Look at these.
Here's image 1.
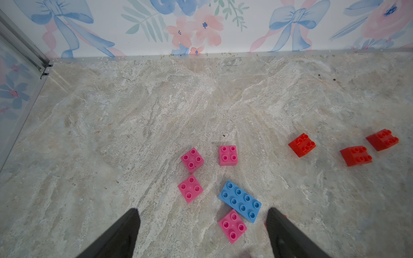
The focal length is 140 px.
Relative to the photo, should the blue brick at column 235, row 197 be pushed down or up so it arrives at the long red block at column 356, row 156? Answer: up
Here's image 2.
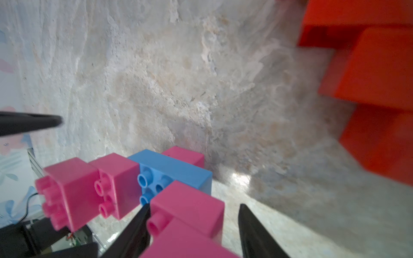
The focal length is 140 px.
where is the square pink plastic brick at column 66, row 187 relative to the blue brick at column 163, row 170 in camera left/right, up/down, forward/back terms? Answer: left 5.0 cm; down 0.6 cm; back 1.4 cm
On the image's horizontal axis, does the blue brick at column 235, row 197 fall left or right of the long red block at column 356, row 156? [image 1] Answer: left
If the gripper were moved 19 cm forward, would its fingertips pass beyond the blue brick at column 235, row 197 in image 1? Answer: yes
